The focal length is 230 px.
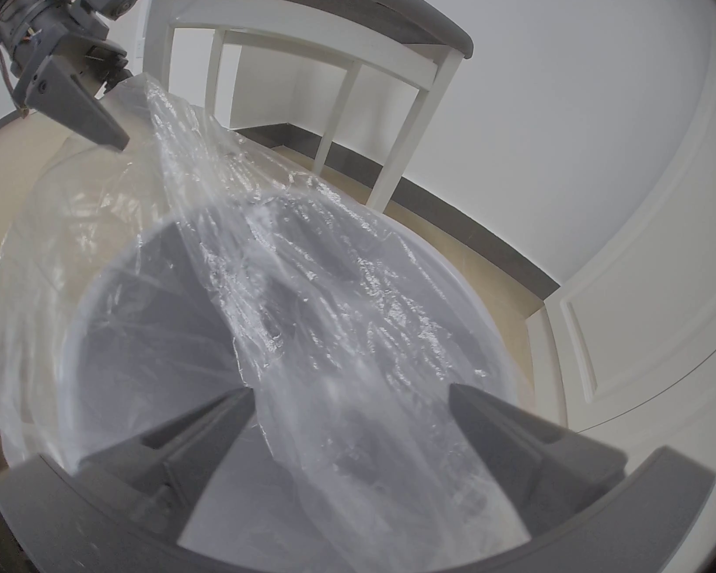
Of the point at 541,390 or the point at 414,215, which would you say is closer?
the point at 541,390

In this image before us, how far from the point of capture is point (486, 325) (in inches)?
5.53

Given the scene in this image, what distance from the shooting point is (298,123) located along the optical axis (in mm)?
705

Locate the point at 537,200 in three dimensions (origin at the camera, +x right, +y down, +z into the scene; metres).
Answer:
(0.569, -0.261, 0.574)

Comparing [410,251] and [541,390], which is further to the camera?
[541,390]

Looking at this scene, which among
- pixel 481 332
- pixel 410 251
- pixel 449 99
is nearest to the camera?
pixel 481 332

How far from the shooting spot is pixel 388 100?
22.40 inches

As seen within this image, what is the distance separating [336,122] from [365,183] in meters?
0.254

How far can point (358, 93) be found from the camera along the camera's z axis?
579mm

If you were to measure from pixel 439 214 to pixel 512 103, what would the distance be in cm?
42.0

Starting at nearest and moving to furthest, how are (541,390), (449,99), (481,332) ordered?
1. (481,332)
2. (541,390)
3. (449,99)

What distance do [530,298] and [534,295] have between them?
2.52 inches

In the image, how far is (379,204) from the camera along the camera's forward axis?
1.219ft

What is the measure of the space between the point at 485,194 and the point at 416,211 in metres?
0.239

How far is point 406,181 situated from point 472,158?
0.736 feet

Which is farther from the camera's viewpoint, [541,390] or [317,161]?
[317,161]

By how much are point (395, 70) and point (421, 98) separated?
62 mm

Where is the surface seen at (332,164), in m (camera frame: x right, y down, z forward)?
(-0.090, -0.443, 0.757)

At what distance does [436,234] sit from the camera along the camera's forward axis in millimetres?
731

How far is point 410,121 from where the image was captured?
0.891 ft

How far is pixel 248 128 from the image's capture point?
57.1cm

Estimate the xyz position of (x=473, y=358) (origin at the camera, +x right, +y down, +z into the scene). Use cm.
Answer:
(7.5, 4.7, 13.6)

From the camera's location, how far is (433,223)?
762 mm
